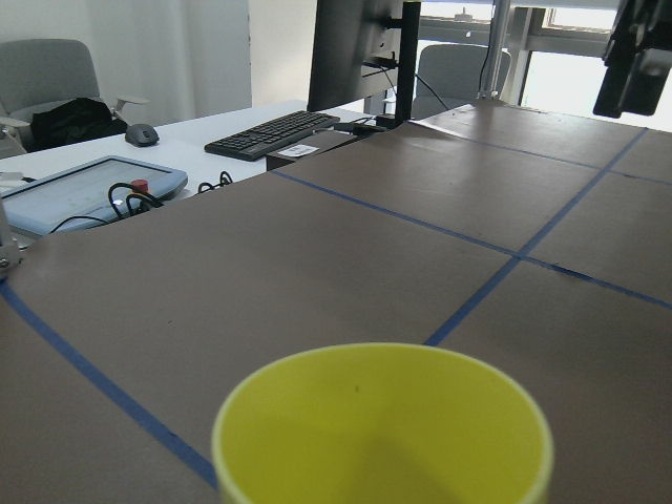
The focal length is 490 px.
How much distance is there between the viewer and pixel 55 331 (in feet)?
1.33

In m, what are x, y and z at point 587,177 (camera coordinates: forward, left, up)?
(0.787, -0.406, 0.123)

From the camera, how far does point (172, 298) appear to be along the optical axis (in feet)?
1.48

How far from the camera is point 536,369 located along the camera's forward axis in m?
0.38

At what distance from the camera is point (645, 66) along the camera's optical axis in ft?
1.07

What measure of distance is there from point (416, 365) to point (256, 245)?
1.367 feet

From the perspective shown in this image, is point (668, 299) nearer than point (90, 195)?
Yes

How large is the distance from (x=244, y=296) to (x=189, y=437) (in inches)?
6.46

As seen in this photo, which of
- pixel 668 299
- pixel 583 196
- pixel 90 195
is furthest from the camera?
pixel 90 195

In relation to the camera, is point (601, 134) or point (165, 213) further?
point (601, 134)

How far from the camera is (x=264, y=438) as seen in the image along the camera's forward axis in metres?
0.14

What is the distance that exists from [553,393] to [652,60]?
0.789 feet

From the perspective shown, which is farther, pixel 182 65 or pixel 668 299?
pixel 182 65

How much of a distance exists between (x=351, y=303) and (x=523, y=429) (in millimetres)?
334

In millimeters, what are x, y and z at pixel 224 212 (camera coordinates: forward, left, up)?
(622, 143, 53)

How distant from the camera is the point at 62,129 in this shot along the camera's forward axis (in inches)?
74.35

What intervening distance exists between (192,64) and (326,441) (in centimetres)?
241.7

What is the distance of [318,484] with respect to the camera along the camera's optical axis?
152 millimetres

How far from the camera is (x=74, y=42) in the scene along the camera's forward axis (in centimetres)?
203.2

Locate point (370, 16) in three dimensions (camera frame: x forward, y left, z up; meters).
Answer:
(1.008, -0.070, 0.492)

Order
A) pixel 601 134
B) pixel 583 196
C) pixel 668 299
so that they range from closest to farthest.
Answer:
pixel 668 299, pixel 583 196, pixel 601 134

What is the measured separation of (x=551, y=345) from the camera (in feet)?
1.34

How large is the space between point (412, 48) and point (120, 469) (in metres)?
1.03
